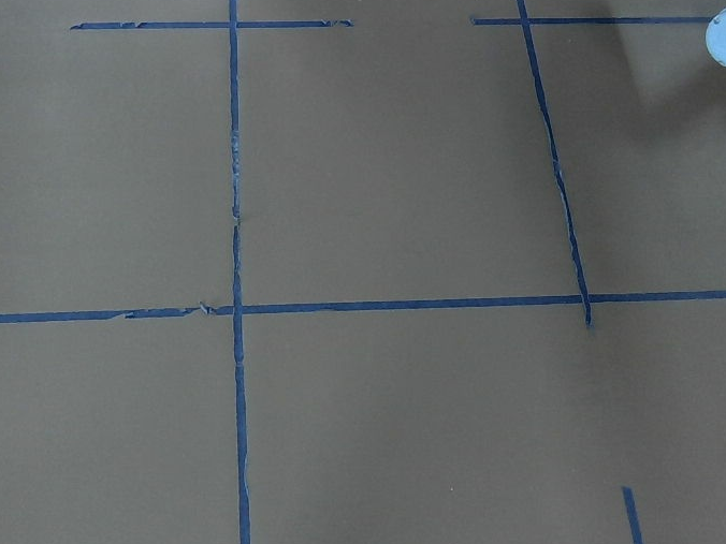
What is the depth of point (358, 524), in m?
0.749
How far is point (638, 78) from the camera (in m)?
0.990
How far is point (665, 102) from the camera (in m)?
0.975
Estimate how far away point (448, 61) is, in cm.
98.3
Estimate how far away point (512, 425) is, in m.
0.798
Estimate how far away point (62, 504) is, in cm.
74.7
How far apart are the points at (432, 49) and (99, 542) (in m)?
0.721
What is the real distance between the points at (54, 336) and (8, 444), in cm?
11.9
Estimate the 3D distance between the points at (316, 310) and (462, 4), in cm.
49.0
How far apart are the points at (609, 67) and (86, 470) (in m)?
0.829
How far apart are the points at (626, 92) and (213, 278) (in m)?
0.594
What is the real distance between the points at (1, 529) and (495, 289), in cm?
58.2
